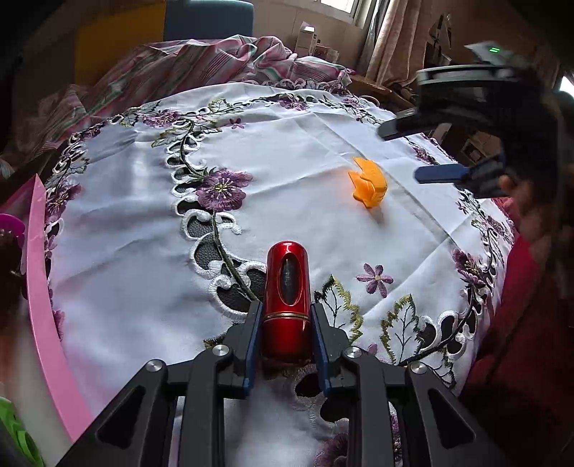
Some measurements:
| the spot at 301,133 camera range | 10.8 inches |
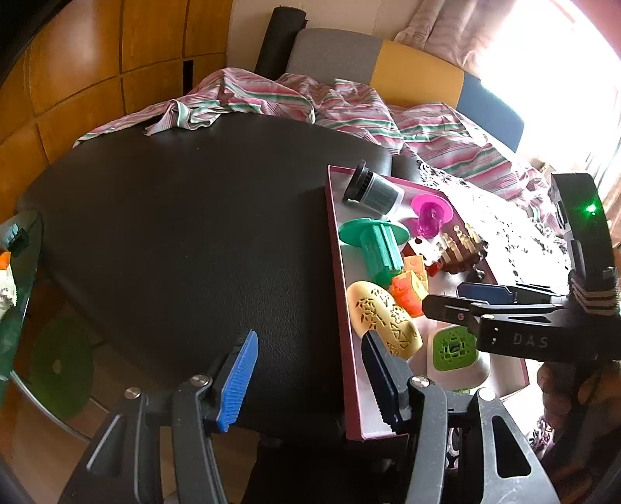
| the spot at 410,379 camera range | 3.0 inches |
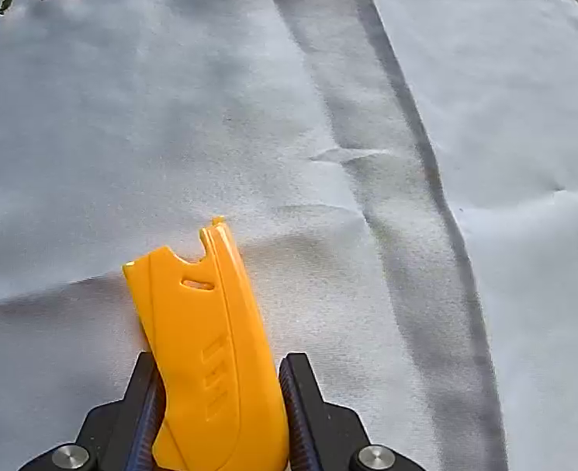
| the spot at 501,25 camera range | 7.9 inches |
